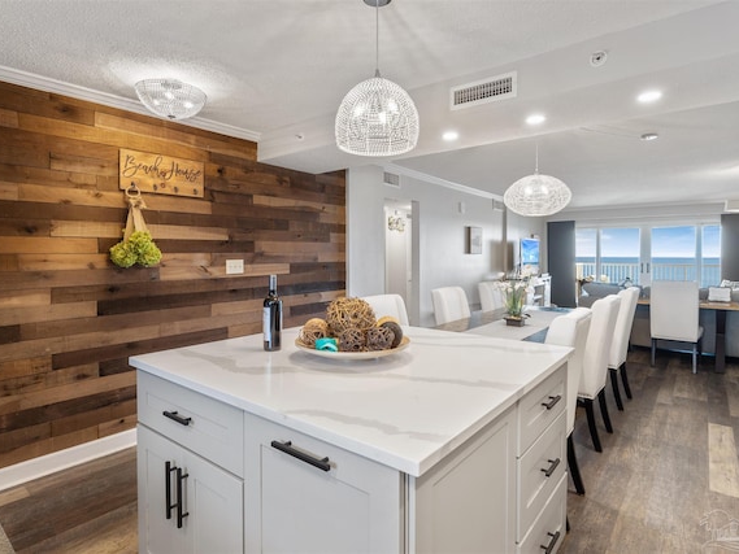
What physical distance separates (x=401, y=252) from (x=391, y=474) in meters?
6.26

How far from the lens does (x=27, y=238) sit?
2.39 meters

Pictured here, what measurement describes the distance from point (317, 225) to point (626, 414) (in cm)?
315

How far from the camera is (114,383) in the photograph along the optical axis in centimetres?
280

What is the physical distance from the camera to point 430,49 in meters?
2.19

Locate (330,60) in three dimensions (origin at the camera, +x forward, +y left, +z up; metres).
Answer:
(2.28, 0.21, 1.18)

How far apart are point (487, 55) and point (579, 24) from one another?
445 millimetres

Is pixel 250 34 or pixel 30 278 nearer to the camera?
pixel 250 34

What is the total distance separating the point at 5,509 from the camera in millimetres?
2135

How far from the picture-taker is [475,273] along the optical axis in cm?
704

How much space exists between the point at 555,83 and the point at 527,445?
184cm

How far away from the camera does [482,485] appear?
1077mm

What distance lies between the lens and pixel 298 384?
1.22 meters

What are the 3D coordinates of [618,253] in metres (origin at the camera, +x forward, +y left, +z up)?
(9.39, -5.44, 0.51)

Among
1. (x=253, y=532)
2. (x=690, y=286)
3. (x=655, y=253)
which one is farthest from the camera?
(x=655, y=253)

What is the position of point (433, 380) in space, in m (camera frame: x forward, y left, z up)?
(1.27, -0.19, -0.31)

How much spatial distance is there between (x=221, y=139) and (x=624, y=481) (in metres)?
3.61

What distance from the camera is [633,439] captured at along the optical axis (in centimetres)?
297

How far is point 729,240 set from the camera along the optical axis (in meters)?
8.11

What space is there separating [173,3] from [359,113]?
942mm

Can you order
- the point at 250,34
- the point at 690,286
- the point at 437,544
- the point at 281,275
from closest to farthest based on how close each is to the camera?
the point at 437,544
the point at 250,34
the point at 281,275
the point at 690,286

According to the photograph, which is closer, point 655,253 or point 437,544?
point 437,544

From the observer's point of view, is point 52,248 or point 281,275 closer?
point 52,248
